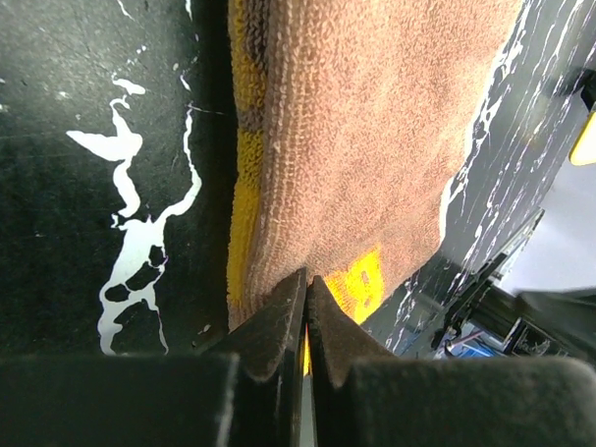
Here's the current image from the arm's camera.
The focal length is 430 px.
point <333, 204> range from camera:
0.120 meters
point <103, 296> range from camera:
0.094 meters
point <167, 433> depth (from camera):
0.030 meters
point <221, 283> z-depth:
0.125 meters
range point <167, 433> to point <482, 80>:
0.172 meters
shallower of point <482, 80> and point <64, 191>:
Point <64, 191>
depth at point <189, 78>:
0.084 meters
